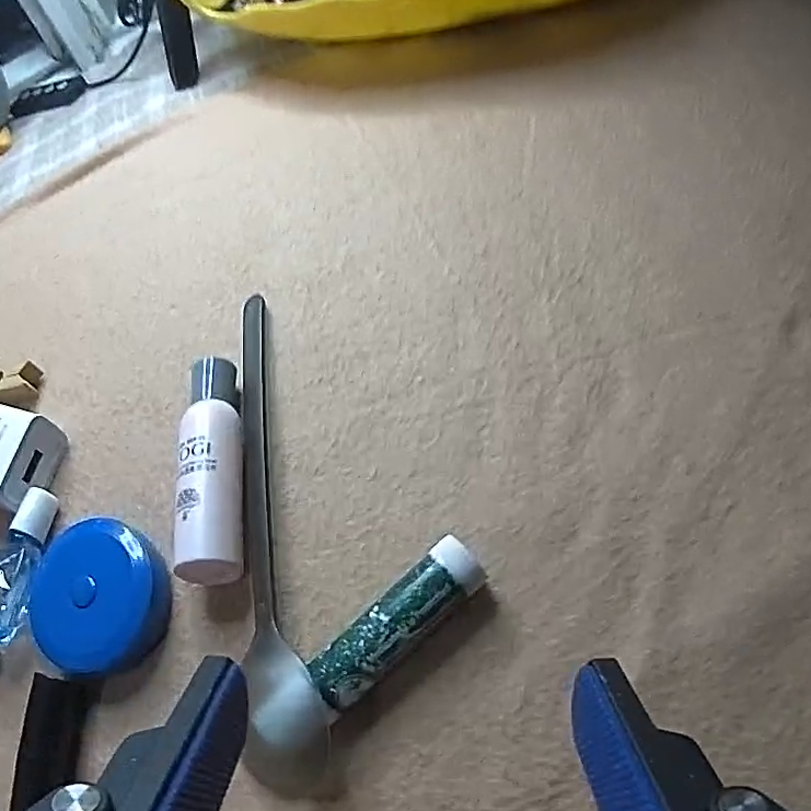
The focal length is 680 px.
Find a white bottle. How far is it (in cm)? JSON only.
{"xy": [208, 489], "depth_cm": 18.8}
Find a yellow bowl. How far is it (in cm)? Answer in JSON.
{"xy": [460, 9], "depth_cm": 24.9}
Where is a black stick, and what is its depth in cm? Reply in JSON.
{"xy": [50, 738], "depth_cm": 17.6}
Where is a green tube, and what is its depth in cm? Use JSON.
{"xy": [404, 616], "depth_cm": 16.9}
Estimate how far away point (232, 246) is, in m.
0.253
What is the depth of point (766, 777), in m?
0.145
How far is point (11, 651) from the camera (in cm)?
20.4
